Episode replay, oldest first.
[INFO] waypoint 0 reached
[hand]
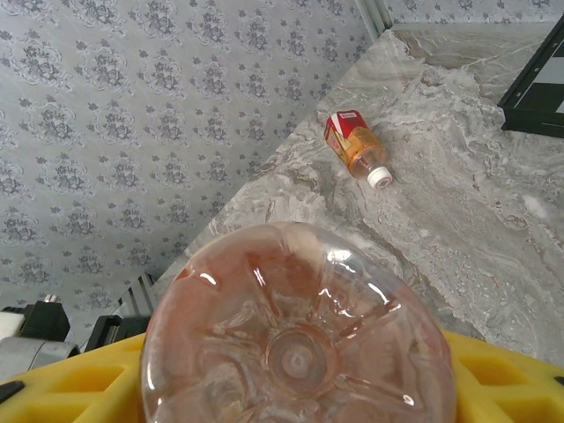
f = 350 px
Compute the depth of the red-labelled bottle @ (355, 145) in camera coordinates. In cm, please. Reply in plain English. The distance between the lens and the red-labelled bottle @ (355, 145) is 47.9 centimetres.
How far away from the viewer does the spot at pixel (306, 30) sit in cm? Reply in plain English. By my estimate, the spot at pixel (306, 30) is 67.2 centimetres from the camera.
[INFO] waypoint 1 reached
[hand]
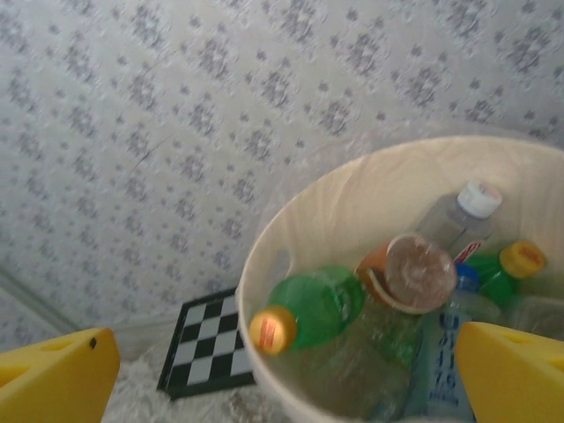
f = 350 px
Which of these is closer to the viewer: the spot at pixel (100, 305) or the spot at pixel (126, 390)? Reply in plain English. Looking at the spot at pixel (100, 305) and the spot at pixel (126, 390), the camera sits closer to the spot at pixel (126, 390).
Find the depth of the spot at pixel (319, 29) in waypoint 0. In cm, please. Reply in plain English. The distance between the camera and the spot at pixel (319, 29) in waypoint 0 comes out to 68.5 centimetres.
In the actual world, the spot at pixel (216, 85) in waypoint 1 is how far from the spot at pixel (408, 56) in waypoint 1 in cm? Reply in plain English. The distance from the spot at pixel (216, 85) in waypoint 1 to the spot at pixel (408, 56) in waypoint 1 is 24.3 centimetres.
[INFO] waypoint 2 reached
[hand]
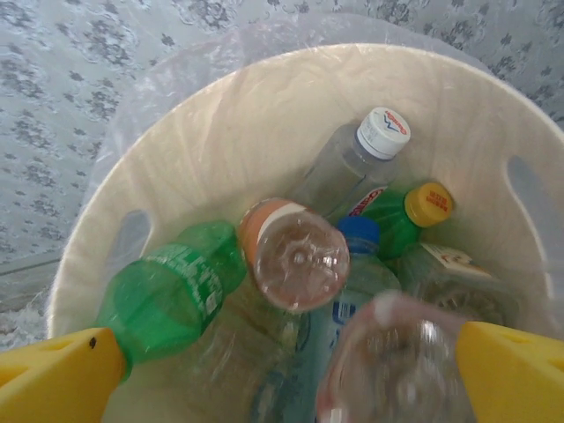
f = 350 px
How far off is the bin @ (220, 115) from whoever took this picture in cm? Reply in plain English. From where the picture was taken, the bin @ (220, 115) is about 25.5 centimetres away.
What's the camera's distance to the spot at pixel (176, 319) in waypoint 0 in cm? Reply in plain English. The distance from the camera to the spot at pixel (176, 319) in waypoint 0 is 6.7 centimetres.
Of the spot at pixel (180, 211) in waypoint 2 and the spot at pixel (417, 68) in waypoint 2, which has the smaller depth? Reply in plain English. The nearer to the camera, of the spot at pixel (180, 211) in waypoint 2 and the spot at pixel (417, 68) in waypoint 2, is the spot at pixel (417, 68) in waypoint 2.
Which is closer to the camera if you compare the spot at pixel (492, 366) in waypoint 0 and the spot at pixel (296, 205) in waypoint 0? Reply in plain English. Of the spot at pixel (492, 366) in waypoint 0 and the spot at pixel (296, 205) in waypoint 0, the one in front from the camera's view is the spot at pixel (492, 366) in waypoint 0.
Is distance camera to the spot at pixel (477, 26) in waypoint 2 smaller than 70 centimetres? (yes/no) Yes
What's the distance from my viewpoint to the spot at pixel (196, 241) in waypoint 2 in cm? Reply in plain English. The spot at pixel (196, 241) in waypoint 2 lies at roughly 23.9 centimetres from the camera.
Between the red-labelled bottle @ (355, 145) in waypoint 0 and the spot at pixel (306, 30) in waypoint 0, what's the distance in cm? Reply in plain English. Measured point to point, the red-labelled bottle @ (355, 145) in waypoint 0 and the spot at pixel (306, 30) in waypoint 0 are 33.2 centimetres apart.
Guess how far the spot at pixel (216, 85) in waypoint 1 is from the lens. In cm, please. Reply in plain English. From where the picture was taken, the spot at pixel (216, 85) in waypoint 1 is about 45.5 centimetres away.
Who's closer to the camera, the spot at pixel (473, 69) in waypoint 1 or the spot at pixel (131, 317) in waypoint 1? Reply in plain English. Measured from the camera, the closer of the spot at pixel (473, 69) in waypoint 1 and the spot at pixel (131, 317) in waypoint 1 is the spot at pixel (473, 69) in waypoint 1.
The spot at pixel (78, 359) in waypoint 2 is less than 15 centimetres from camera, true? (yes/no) Yes
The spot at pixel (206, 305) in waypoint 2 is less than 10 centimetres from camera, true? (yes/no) No
